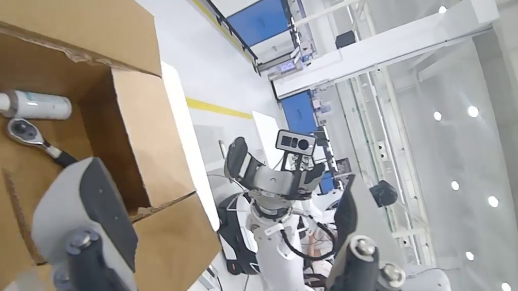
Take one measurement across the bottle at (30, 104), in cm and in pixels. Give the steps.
Physical size ≈ 3.8 cm
Edges: (29, 118), (31, 92)
Size in pixels = √((31 - 29)² + (118 - 92)²) = 26 px
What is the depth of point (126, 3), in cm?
39.3
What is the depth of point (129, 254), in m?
0.093
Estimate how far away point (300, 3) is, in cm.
527.9
